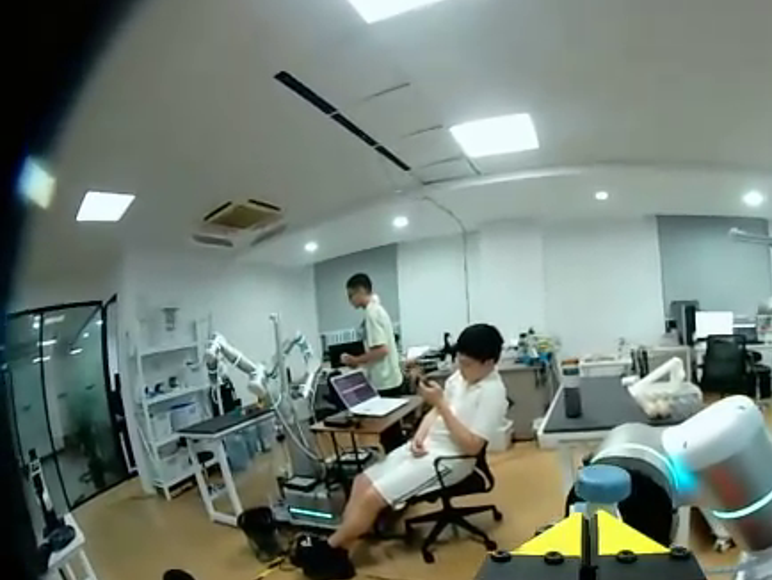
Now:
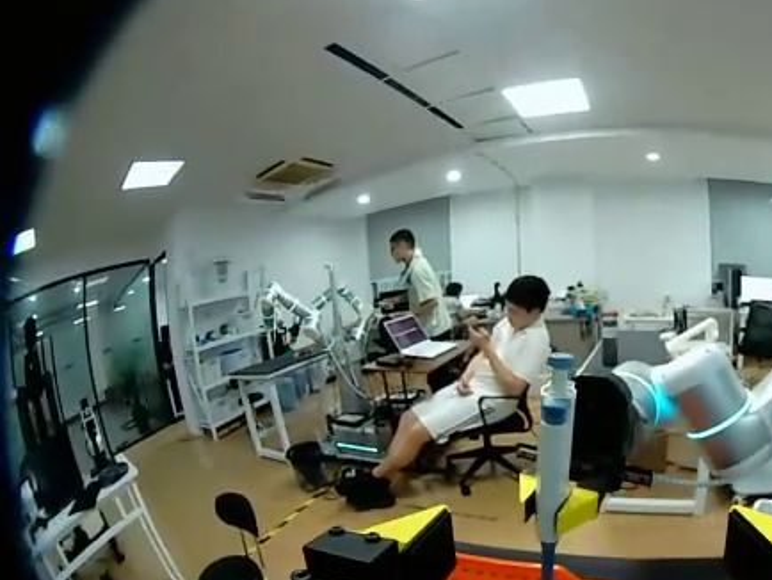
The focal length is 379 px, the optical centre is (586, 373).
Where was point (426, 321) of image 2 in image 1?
[375, 371]
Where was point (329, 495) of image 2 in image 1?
[285, 565]
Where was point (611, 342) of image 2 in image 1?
[573, 392]
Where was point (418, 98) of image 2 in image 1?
[366, 136]
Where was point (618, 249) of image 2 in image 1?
[568, 293]
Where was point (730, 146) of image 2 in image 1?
[680, 180]
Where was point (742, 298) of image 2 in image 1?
[698, 333]
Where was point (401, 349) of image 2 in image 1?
[349, 407]
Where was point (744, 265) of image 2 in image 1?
[697, 301]
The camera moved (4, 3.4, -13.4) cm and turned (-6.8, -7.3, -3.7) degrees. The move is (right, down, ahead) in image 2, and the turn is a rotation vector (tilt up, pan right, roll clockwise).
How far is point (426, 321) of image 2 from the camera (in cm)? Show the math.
In image 1: (375, 371)
Lens distortion: too large to triangulate
Depth by eye ≈ 266.7 cm
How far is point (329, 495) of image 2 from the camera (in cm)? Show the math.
In image 1: (285, 565)
Lens distortion: too large to triangulate
Depth by eye ≈ 190.3 cm
